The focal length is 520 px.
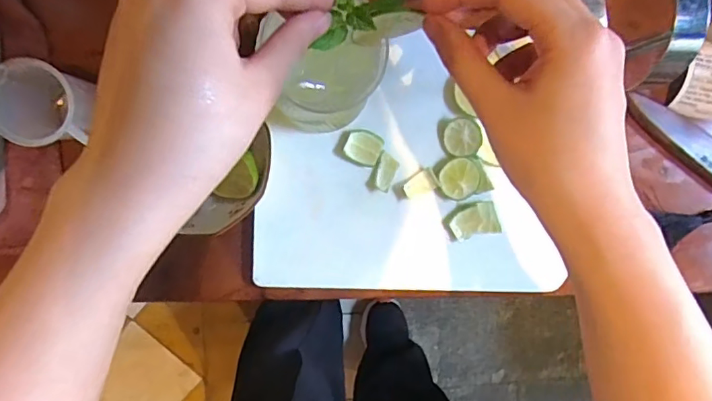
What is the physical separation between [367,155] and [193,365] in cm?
93.9

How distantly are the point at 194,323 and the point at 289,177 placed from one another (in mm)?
855

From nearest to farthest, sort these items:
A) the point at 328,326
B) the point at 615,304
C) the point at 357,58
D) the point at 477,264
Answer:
the point at 615,304
the point at 357,58
the point at 477,264
the point at 328,326

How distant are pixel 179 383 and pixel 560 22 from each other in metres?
1.194

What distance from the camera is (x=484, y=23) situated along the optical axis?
269mm

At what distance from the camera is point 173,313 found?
1169 millimetres

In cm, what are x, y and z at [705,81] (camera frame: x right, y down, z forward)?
(29.2, -10.0, 43.8)

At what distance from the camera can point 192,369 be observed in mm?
1182

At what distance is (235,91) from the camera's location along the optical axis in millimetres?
193

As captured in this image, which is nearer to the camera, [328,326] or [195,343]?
[328,326]

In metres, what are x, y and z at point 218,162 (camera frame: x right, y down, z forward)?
(-0.051, -0.014, 0.194)

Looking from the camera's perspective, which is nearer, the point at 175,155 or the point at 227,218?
the point at 175,155

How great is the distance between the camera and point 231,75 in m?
0.192

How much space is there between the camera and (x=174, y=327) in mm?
1176

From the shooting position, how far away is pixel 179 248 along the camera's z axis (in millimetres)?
415

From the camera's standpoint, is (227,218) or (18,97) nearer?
(18,97)

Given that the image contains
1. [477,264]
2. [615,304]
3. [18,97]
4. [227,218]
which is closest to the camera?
[615,304]

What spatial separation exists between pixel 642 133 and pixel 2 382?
1.538 feet

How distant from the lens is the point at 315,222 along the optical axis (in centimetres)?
43.5

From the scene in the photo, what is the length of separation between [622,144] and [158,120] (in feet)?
0.607

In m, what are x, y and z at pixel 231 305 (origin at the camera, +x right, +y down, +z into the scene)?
(-0.278, 0.235, 1.167)

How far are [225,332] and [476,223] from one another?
0.886 metres

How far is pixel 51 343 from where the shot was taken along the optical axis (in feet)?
0.567
